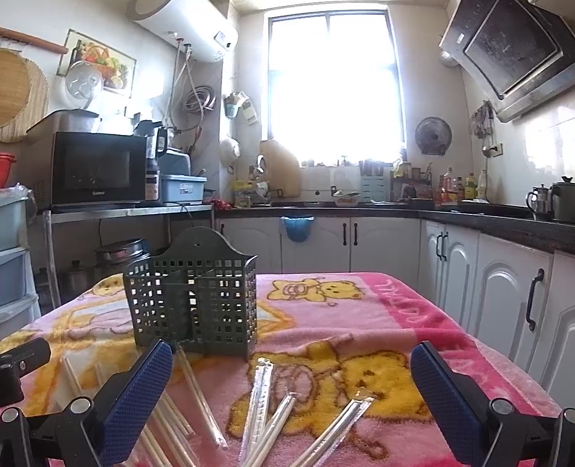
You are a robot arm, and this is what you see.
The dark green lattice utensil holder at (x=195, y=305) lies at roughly 0.36m from the camera.
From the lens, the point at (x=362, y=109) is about 2.21m away.
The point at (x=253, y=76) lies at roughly 2.29m from the camera.
